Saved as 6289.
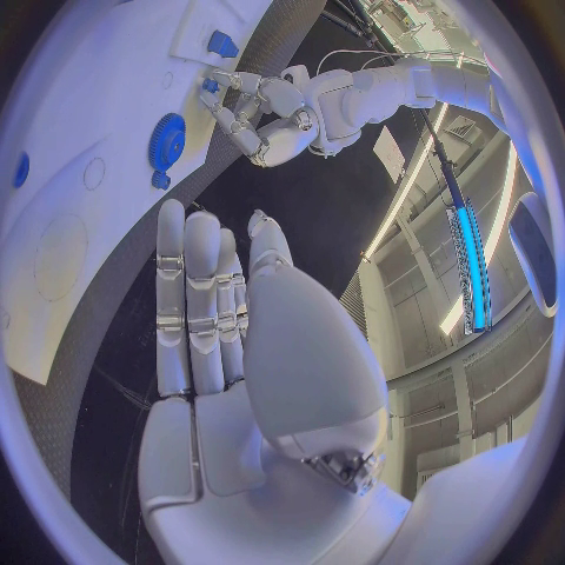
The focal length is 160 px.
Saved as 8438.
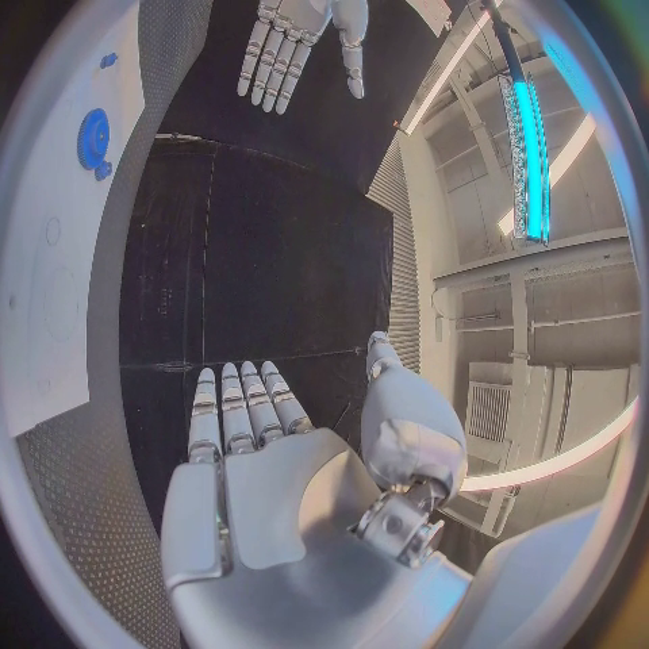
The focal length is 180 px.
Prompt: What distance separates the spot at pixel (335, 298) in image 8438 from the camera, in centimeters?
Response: 96.1

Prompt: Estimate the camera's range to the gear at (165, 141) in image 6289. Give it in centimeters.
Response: 12.8

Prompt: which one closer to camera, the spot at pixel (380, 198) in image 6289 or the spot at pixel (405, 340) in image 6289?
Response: spot at pixel (380, 198) in image 6289

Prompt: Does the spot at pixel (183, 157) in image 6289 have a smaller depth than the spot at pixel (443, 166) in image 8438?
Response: yes

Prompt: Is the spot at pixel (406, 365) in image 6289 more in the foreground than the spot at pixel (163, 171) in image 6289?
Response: no

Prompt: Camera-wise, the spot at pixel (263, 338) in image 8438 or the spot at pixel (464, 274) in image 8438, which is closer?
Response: spot at pixel (263, 338) in image 8438

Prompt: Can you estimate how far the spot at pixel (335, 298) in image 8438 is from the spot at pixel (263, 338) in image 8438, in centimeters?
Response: 41.3

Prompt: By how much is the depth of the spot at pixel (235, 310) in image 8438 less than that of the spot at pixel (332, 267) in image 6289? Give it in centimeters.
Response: 36.8

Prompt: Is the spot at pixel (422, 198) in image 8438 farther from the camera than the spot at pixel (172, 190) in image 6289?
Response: yes

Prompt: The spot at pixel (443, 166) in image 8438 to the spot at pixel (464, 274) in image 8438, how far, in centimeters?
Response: 163.6

